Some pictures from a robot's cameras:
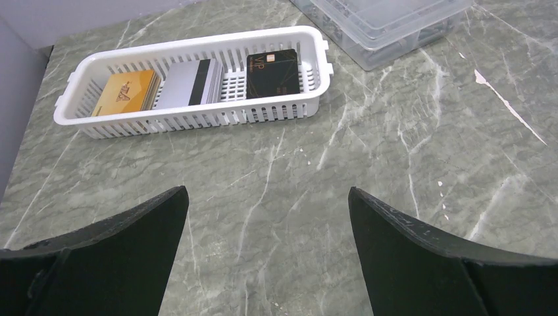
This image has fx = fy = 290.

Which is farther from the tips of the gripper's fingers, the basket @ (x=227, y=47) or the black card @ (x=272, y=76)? The basket.
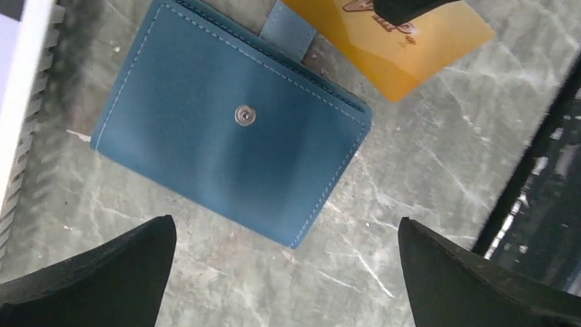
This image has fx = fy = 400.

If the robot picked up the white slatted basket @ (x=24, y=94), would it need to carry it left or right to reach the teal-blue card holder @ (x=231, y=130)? Right.
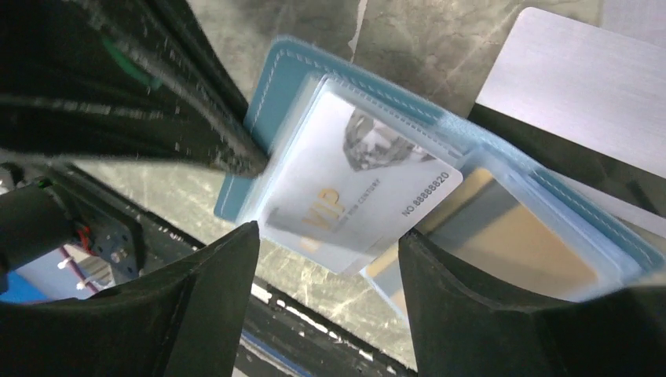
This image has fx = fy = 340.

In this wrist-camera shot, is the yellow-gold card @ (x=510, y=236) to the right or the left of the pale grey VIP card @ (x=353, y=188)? Right.
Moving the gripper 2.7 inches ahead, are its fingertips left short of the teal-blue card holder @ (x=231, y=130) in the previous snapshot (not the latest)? Nope.
